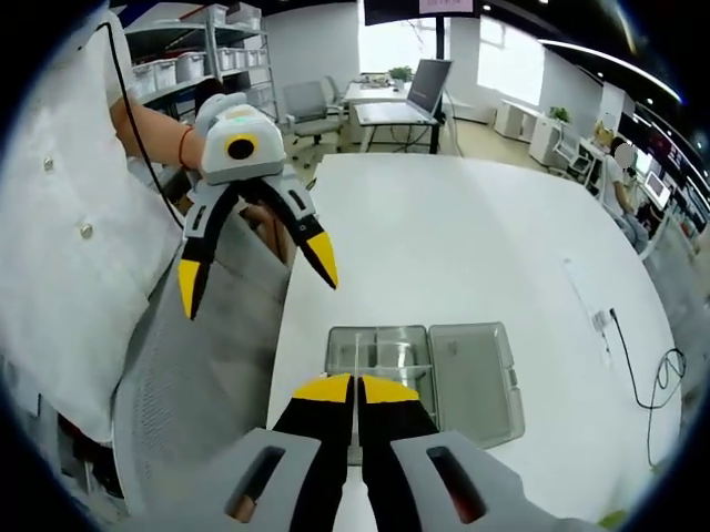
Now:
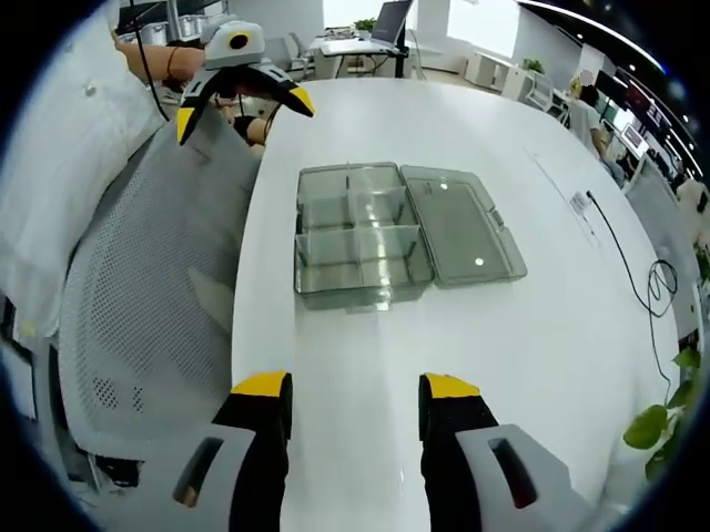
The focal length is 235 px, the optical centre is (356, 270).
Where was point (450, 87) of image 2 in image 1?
[485, 163]
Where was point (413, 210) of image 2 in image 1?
[432, 383]
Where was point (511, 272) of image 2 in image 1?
[512, 432]
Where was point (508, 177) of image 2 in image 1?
[536, 303]
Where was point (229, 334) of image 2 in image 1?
hidden
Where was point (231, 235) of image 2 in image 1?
[262, 368]
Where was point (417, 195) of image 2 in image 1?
[441, 362]
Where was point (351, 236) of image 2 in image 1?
hidden
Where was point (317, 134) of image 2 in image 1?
[348, 247]
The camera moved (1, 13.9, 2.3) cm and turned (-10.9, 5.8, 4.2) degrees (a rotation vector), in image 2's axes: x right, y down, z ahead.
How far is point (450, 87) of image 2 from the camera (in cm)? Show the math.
Match in image 1: (485, 163)
Lens distortion: too large to triangulate
Depth by eye ≈ 60.4 cm
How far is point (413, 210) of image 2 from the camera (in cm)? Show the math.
Match in image 1: (432, 383)
Lens distortion: too large to triangulate
Depth by eye ≈ 23.1 cm
